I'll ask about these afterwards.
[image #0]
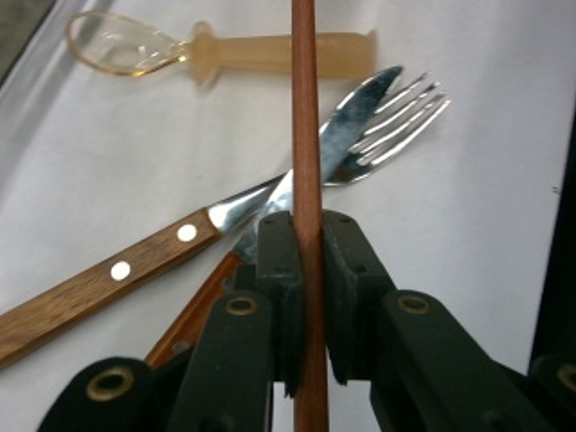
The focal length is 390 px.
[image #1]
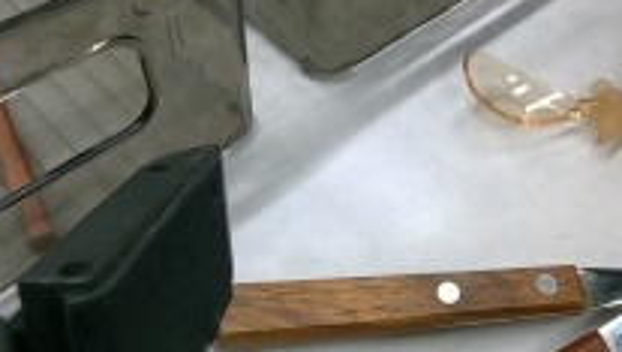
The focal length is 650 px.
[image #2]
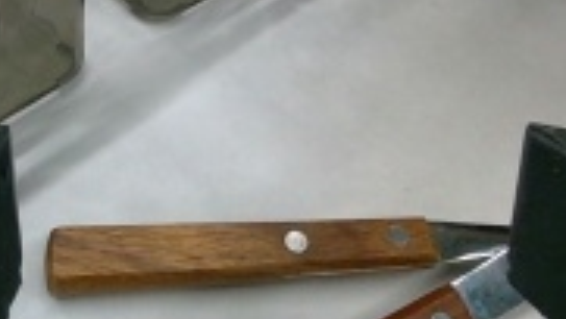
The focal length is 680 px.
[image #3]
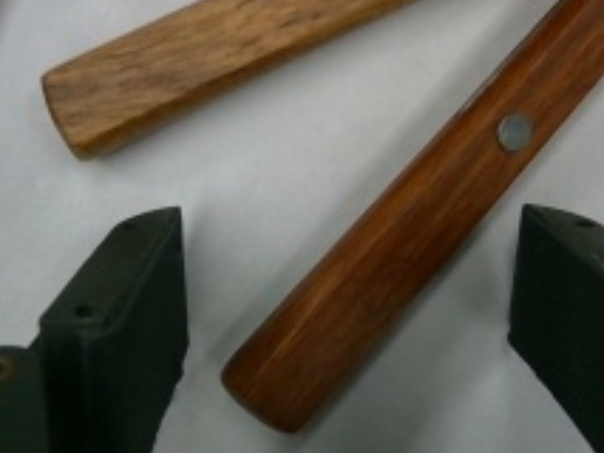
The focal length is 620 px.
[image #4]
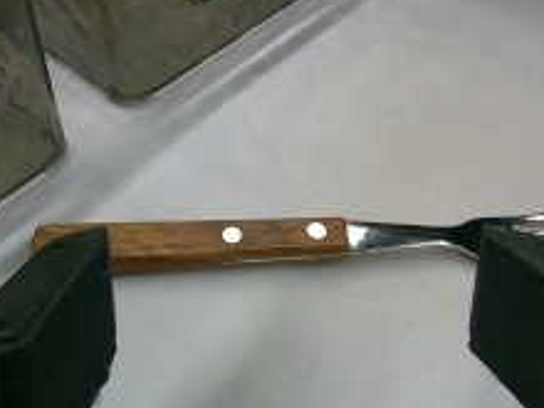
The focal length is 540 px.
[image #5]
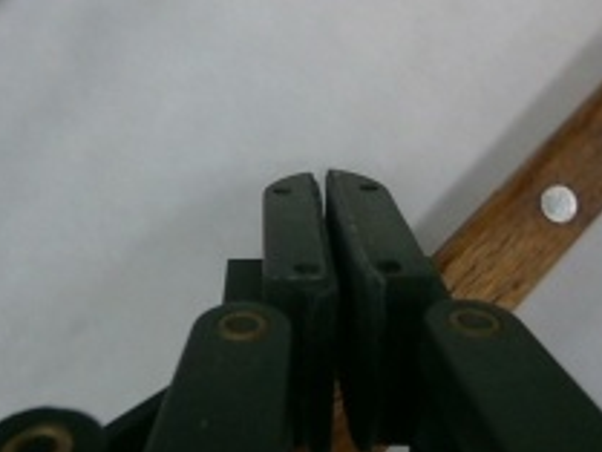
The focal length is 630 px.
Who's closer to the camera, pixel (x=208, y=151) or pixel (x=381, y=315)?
The nearer one is pixel (x=381, y=315).
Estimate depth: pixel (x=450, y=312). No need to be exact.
Depth: 3 inches.
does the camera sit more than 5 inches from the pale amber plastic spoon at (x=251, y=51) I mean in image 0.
Yes
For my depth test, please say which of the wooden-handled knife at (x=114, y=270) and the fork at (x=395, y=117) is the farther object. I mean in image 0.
The fork is the more distant one.
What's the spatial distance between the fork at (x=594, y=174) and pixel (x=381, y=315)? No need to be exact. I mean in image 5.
Straight line: 2 inches.
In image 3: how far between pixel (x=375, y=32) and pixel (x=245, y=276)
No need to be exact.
2 inches or so.
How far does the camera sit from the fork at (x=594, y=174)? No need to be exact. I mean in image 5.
Somewhere near 4 inches.
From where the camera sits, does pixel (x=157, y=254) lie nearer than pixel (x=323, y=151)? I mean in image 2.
Yes
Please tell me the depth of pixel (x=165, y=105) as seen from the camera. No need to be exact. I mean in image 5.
The depth is 4 inches.
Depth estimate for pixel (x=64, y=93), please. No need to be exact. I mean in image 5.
The camera is 4 inches from pixel (x=64, y=93).
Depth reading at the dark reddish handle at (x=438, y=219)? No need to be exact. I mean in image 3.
Looks like 4 inches.
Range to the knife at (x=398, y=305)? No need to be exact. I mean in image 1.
Close to 7 inches.
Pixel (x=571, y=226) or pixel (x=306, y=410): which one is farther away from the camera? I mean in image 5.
pixel (x=571, y=226)
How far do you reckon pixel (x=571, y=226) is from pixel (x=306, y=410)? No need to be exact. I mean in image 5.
They're about 2 inches apart.
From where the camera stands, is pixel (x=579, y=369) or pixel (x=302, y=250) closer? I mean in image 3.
Pixel (x=579, y=369) is closer.
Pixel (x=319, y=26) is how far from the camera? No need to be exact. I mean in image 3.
I'd estimate 4 inches.
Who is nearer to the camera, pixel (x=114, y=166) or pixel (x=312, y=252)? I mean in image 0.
That's pixel (x=312, y=252).
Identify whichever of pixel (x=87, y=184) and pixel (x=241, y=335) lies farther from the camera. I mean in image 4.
The farther one is pixel (x=87, y=184).
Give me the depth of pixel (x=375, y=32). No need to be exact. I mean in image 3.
Roughly 4 inches.
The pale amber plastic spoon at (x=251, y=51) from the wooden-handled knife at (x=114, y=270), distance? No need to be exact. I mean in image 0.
About 4 inches, straight-line.
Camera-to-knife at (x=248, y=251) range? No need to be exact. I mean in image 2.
7 inches, roughly.
